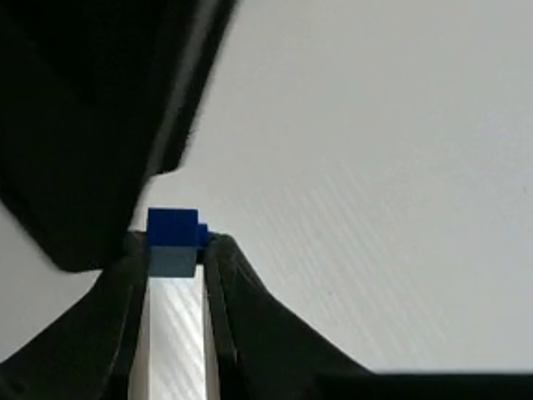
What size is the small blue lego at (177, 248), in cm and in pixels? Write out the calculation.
Real span ≈ 1.3 cm
Edge pixels: (177, 210), (177, 276)
Span in pixels = 276 − 210 = 66 px
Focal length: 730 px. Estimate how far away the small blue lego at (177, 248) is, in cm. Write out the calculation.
Depth = focal length × real span ÷ span in pixels = 730 × 1.3 ÷ 66 = 14.4 cm
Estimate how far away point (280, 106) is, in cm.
31.1
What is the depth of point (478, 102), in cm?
32.2
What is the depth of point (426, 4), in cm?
32.5
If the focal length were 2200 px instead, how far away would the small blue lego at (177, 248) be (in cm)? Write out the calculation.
Depth = focal length × real span ÷ span in pixels = 2200 × 1.3 ÷ 66 = 43.3 cm
